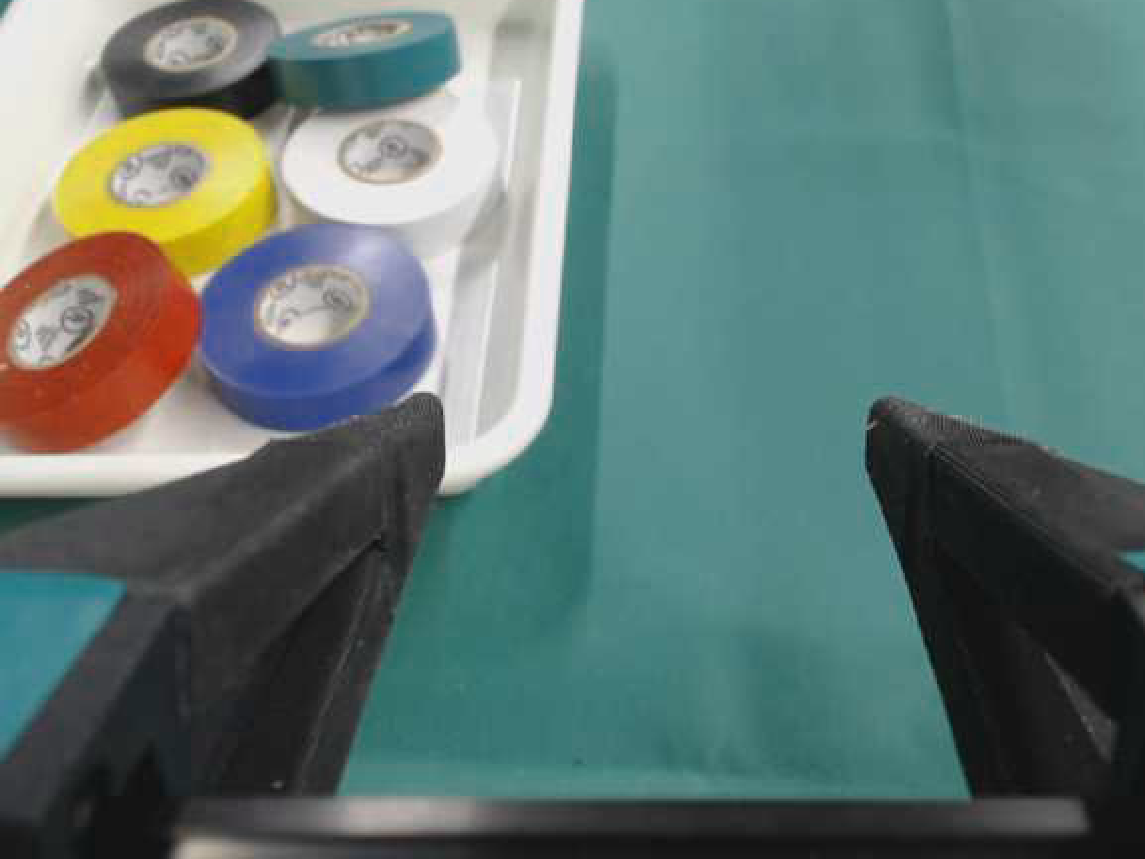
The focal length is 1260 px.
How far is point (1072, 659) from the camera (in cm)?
10.8
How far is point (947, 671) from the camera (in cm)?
14.0
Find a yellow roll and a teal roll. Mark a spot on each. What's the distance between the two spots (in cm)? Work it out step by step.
Yellow roll: pixel (173, 175), depth ≈ 45.4 cm
Teal roll: pixel (372, 60), depth ≈ 45.6 cm
Difference in the image plane ≈ 8.3 cm
Depth difference = 45.6 − 45.4 = 0.2 cm
Distance = √(difference in the image plane² + depth difference²) = √(8.3² + 0.2²) = 8.3 cm
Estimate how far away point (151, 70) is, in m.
0.49
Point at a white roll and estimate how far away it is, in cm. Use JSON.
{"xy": [407, 169], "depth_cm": 46.0}
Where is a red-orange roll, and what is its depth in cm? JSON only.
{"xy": [100, 322], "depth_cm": 40.0}
